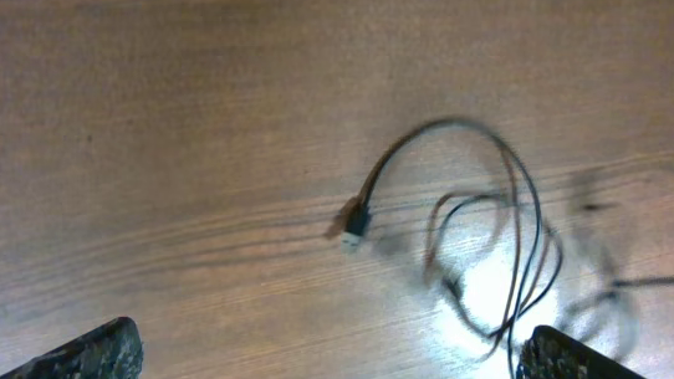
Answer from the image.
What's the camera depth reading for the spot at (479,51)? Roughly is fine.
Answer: 29 centimetres
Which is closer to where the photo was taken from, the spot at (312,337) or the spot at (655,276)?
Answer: The spot at (312,337)
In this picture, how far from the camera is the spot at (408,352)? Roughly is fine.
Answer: 31 centimetres
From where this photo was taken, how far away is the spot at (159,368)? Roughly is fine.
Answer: 26 centimetres
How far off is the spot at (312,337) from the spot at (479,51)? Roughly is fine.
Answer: 24 centimetres
